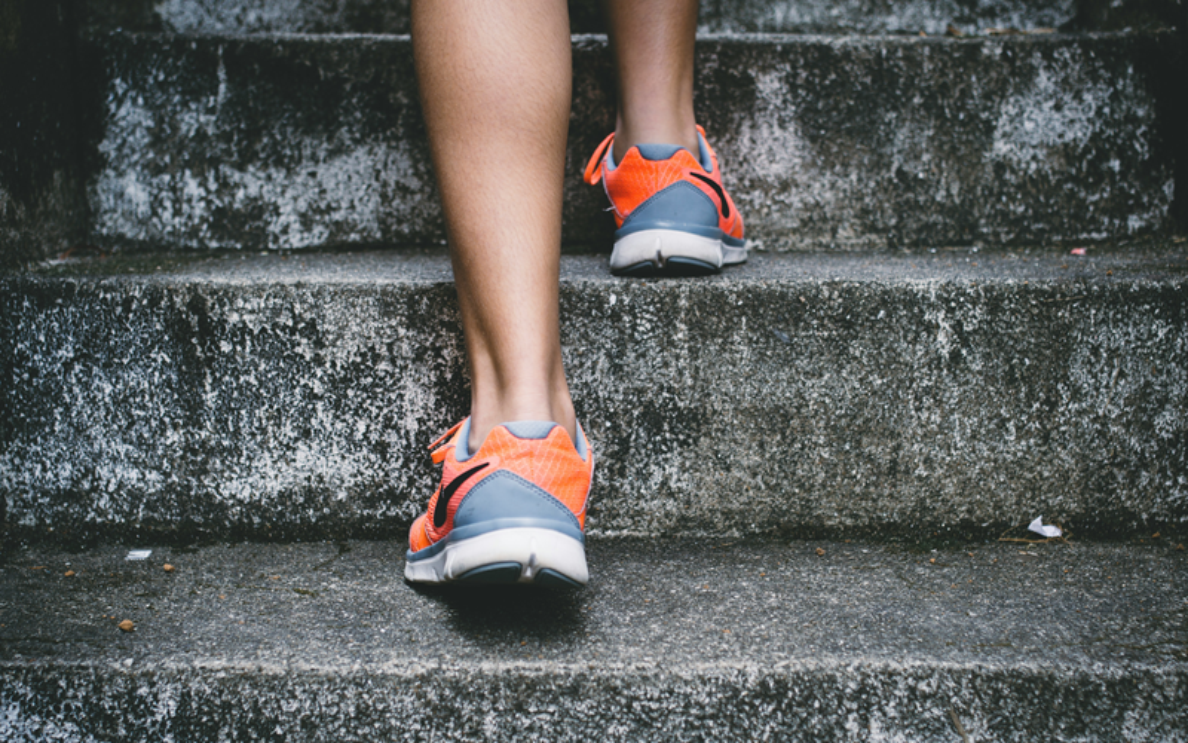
How wide do my fingers need to spread to hold the orange running shoe at <505, 508>? Roughly is fine. Don't use digits.
four inches

